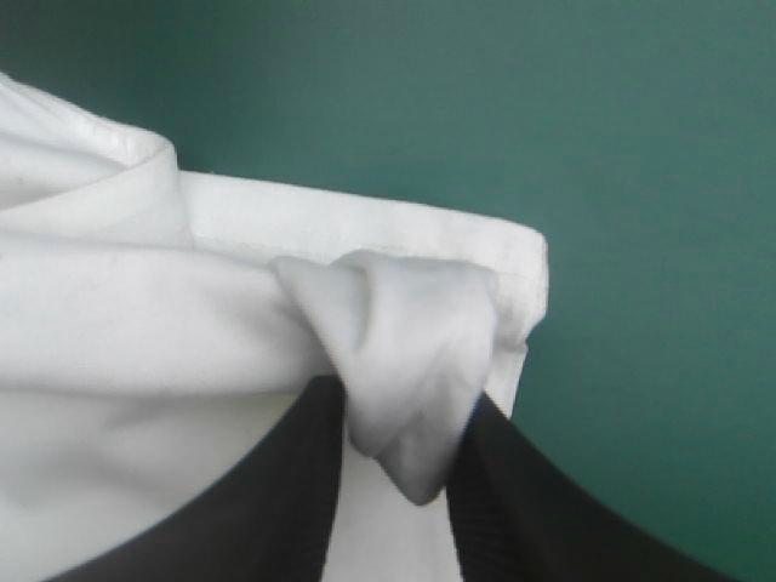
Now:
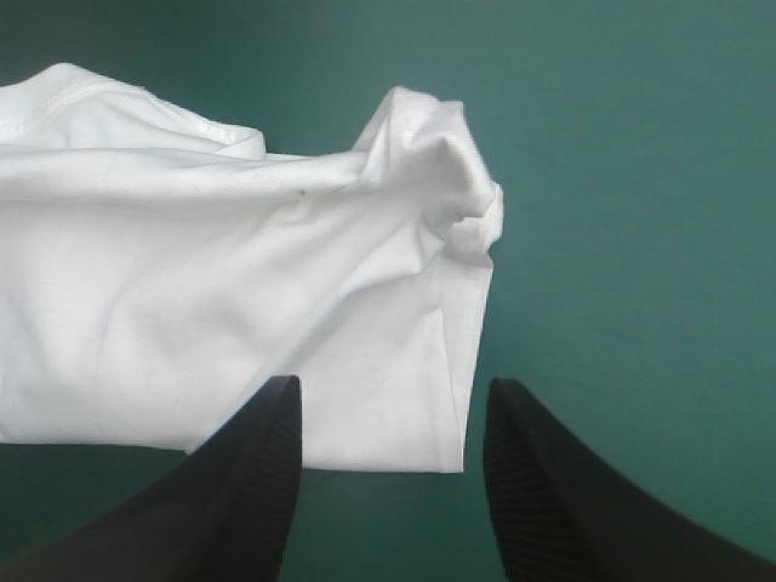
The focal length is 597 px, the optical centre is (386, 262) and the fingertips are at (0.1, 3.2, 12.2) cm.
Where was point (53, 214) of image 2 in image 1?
out of view
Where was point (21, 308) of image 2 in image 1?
out of view
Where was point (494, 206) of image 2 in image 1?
[535, 271]
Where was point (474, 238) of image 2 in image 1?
[507, 323]
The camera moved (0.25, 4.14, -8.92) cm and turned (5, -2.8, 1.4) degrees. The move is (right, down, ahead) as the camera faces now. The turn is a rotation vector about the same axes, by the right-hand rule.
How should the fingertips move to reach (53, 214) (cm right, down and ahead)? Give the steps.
Match in image 1: out of view, so can't triangulate
Depth by eye ≈ 26.9 cm
Right of the camera ≈ -14.8 cm
Down from the camera ≈ -2.2 cm
From the fingertips = (right, down, depth) - fingertips = (-14.8, -2.2, 26.9) - (0.1, 3.2, 12.2) = (-14.9, -5.4, 14.7) cm
Between the fingers? no
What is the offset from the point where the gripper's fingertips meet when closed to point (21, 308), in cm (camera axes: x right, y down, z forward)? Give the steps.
Match in image 1: out of view, so can't triangulate
Depth by eye ≈ 26.6 cm
Right of the camera ≈ -16.1 cm
Down from the camera ≈ 2.0 cm
From the fingertips = (right, down, depth) - fingertips = (-16.1, 2.0, 26.6) - (0.1, 3.2, 12.2) = (-16.2, -1.2, 14.4) cm
Between the fingers? no
